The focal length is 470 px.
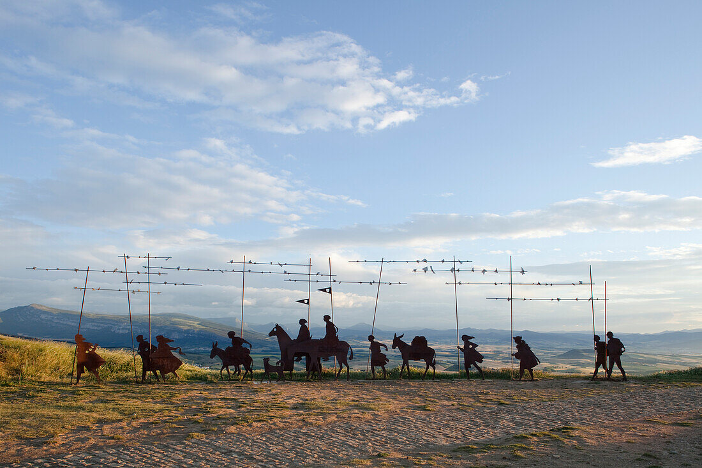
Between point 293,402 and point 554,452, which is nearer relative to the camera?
point 554,452

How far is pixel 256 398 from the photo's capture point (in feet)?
45.8

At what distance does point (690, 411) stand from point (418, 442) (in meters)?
8.39

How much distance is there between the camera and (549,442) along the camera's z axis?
904 centimetres

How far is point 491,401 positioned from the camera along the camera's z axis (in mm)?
13977

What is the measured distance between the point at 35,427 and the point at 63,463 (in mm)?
2916

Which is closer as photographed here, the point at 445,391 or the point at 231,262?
the point at 445,391

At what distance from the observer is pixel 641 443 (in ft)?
29.7

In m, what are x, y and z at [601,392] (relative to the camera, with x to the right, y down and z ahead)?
(8.57, 5.44, 15.94)

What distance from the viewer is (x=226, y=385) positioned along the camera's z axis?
17.4 m

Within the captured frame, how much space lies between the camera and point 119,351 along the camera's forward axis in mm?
24391

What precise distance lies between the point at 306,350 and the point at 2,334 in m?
19.2

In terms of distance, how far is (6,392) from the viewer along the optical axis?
13.9 m

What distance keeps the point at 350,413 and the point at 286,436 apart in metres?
2.75

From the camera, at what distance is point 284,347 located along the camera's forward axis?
19.2 m

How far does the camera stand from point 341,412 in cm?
1188

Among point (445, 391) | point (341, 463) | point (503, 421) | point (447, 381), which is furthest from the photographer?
point (447, 381)

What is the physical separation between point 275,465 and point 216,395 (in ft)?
24.5

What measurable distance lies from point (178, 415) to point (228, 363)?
24.1 ft

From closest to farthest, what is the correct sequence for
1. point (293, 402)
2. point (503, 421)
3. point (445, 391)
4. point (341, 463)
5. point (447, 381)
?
1. point (341, 463)
2. point (503, 421)
3. point (293, 402)
4. point (445, 391)
5. point (447, 381)

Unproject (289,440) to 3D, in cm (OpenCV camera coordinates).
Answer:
(-121, 405, 916)

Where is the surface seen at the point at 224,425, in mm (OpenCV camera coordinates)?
(-2747, 4152, 10102)

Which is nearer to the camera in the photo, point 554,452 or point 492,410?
point 554,452
